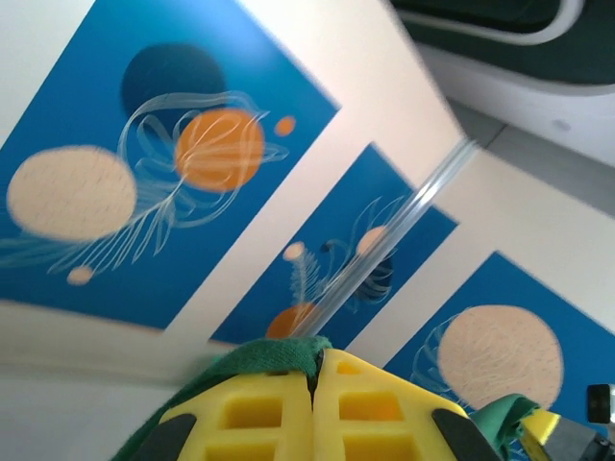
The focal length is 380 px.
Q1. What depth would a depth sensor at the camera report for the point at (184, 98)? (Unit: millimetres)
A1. 592 mm

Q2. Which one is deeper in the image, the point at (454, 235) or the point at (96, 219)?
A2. the point at (454, 235)

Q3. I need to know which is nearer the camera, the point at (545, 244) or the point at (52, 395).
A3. the point at (52, 395)

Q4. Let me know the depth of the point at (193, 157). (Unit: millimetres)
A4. 655 mm

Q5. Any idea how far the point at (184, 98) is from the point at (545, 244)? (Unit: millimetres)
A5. 783 mm

